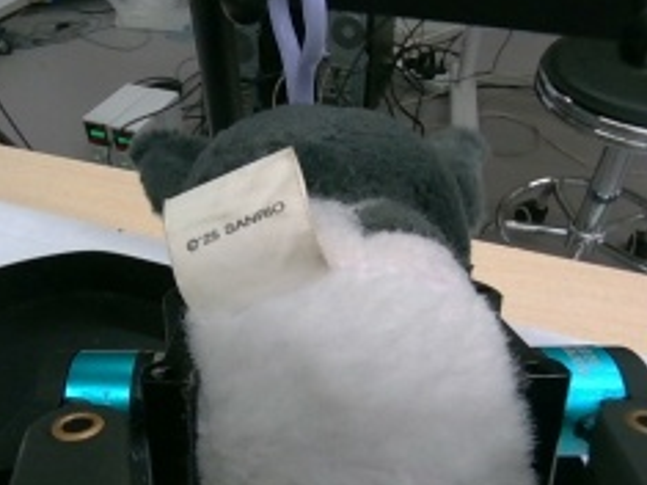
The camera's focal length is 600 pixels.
Which way would a fan aimed from the small cream sewn-in tag at pixel (240, 238) at the grey-and-white plush toy at pixel (364, 447) push the air, right or left as seen by the camera? right
If the image were rotated 180 degrees, which side of the grey-and-white plush toy at pixel (364, 447) would the small cream sewn-in tag at pixel (240, 238) be on, left or right? right
